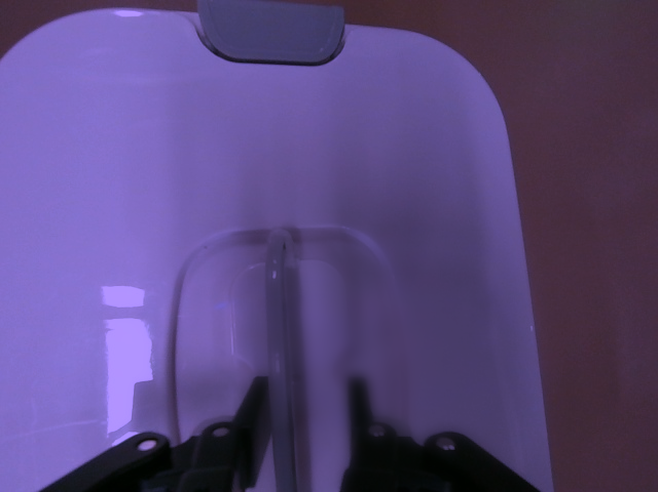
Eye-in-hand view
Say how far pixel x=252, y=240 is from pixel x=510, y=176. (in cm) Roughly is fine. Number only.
15
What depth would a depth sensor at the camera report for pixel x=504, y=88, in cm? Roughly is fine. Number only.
39
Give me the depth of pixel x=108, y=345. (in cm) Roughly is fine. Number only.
18
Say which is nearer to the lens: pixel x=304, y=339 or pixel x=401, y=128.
pixel x=304, y=339
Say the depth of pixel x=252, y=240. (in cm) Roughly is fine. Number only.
20
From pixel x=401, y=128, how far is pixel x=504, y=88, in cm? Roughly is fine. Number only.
23
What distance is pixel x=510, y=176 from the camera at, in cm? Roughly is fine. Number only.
22
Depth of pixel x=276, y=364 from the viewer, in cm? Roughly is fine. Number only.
16
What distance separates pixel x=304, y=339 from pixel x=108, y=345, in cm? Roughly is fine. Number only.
9
